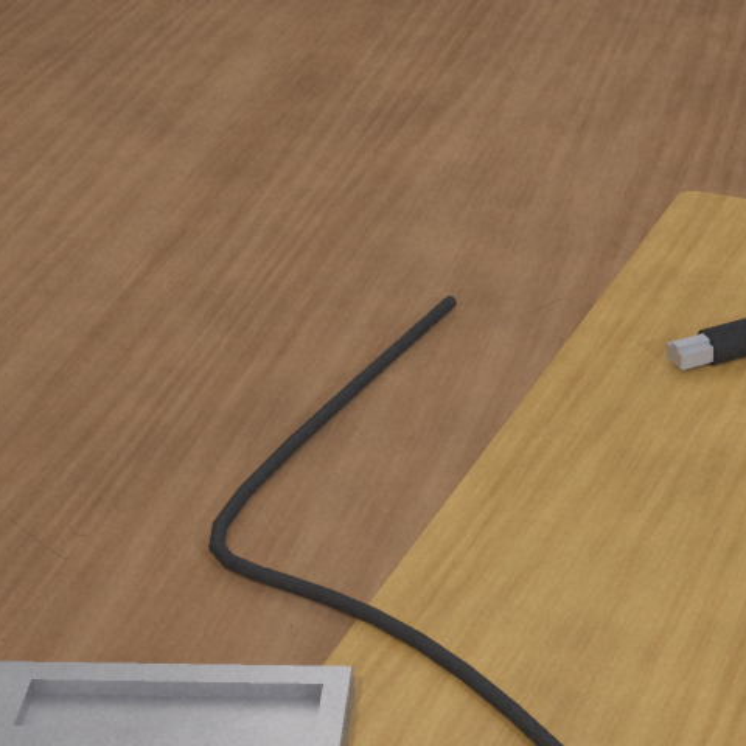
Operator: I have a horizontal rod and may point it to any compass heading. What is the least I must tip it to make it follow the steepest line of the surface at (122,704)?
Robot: Approximately 0 degrees
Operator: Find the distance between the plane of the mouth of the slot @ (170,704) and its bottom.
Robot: Approximately 6 millimetres
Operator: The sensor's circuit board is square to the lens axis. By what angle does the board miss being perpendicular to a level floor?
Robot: Approximately 30 degrees
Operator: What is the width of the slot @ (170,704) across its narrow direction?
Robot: Approximately 21 millimetres
